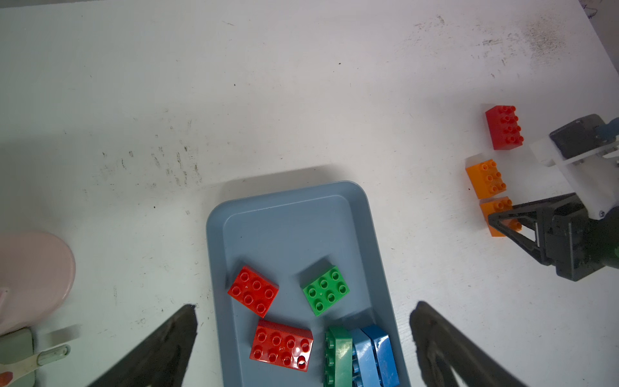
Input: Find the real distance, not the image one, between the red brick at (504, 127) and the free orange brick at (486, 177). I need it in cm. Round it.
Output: It comes to 10 cm.
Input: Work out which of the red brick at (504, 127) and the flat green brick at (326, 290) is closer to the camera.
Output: Should be the flat green brick.
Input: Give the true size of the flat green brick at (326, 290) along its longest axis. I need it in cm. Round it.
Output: I'd put the flat green brick at (326, 290) at 5 cm.
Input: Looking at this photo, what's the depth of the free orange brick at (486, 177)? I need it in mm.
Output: I'd estimate 314 mm.
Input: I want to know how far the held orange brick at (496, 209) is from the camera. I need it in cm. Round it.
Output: Somewhere near 32 cm.
